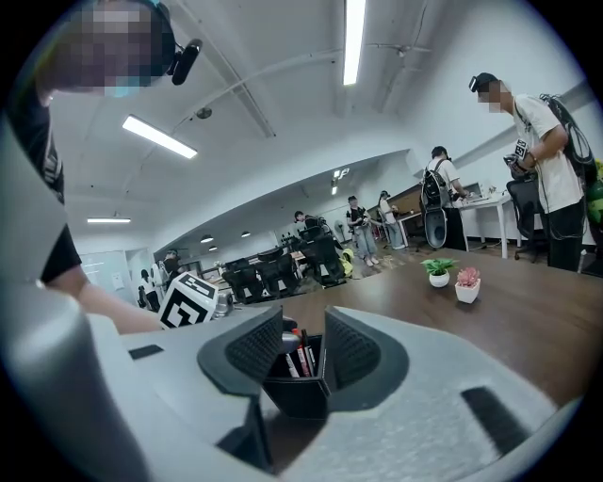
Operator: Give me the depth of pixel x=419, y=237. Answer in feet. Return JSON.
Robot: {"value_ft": 11.0}
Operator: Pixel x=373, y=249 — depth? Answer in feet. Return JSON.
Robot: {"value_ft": 10.0}
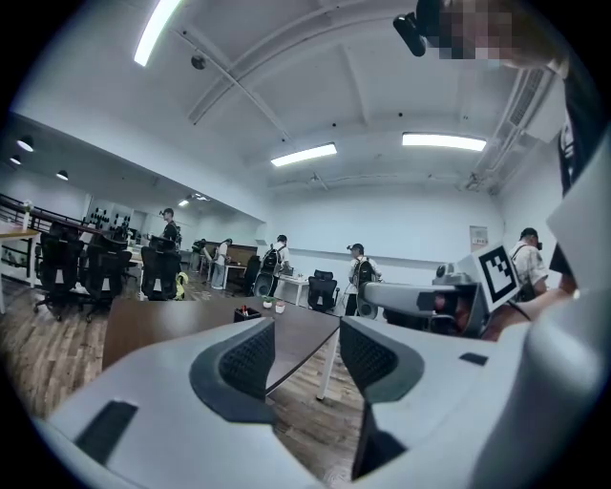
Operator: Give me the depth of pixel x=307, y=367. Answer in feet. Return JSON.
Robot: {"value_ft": 4.2}
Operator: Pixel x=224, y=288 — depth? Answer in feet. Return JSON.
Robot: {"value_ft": 12.5}
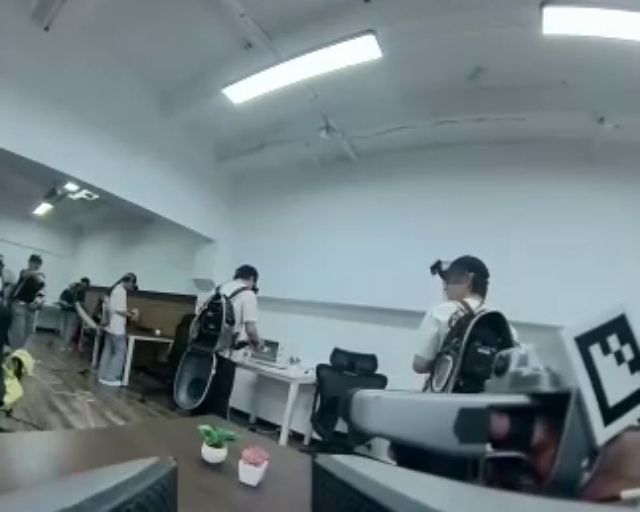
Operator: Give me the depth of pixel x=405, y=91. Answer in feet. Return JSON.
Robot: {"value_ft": 8.6}
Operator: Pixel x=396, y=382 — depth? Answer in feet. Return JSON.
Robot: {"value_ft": 8.4}
